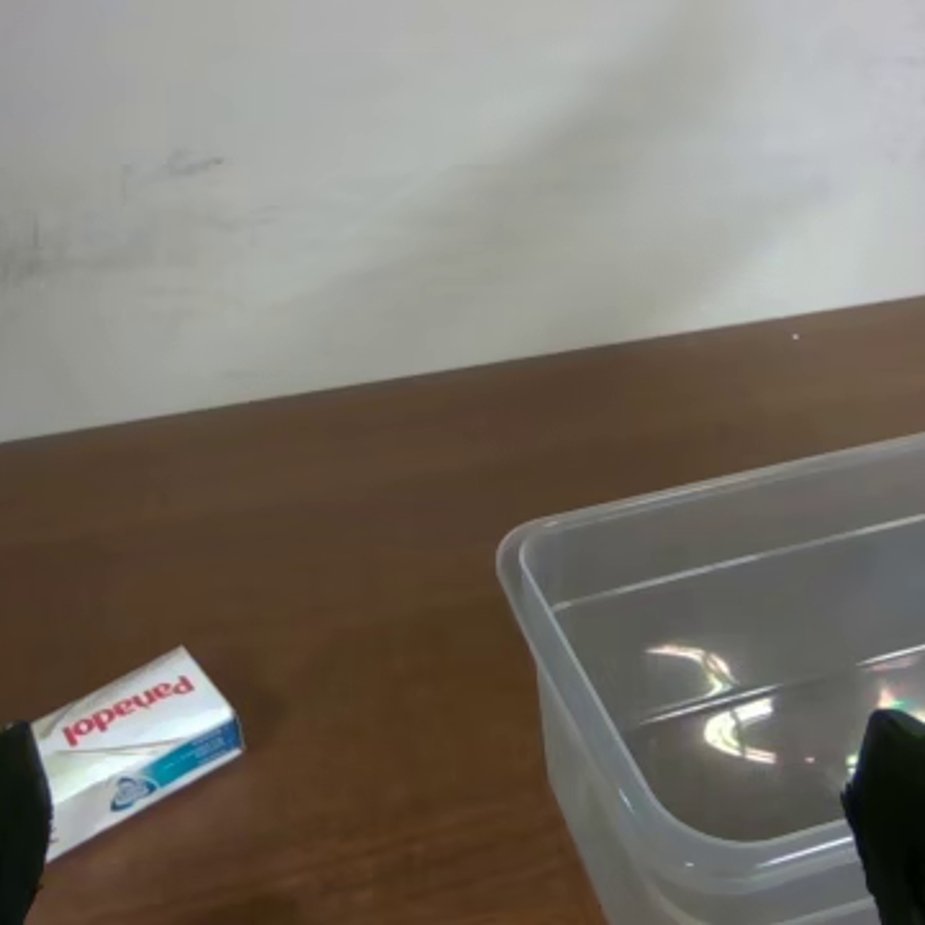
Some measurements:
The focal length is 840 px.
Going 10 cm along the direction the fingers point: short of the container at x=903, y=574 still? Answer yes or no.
Yes
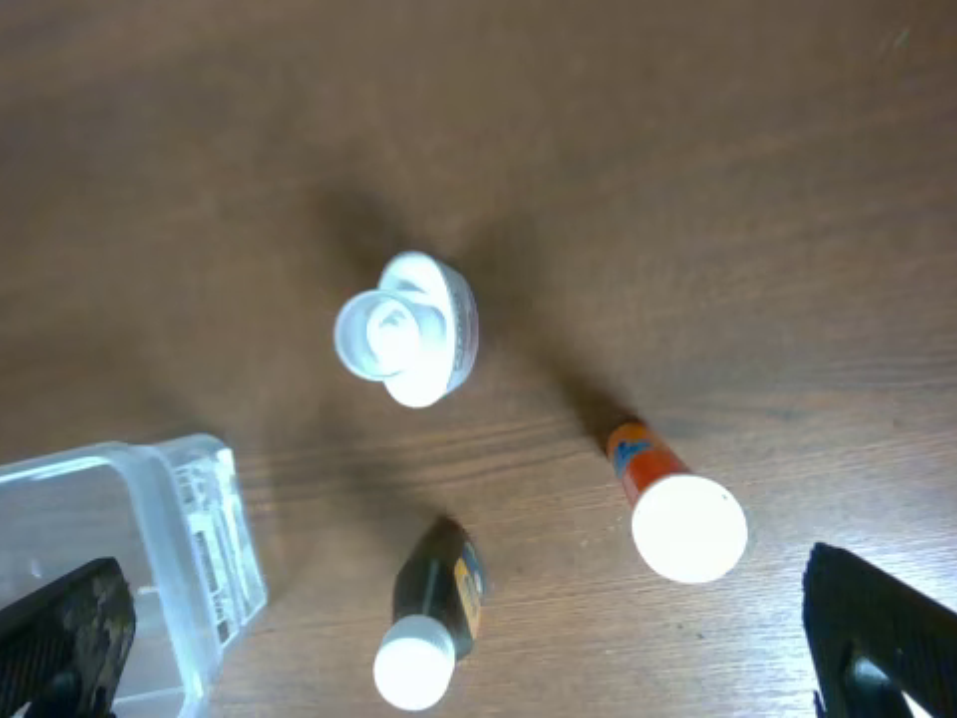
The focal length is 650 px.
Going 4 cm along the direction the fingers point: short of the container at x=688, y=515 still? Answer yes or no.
Yes
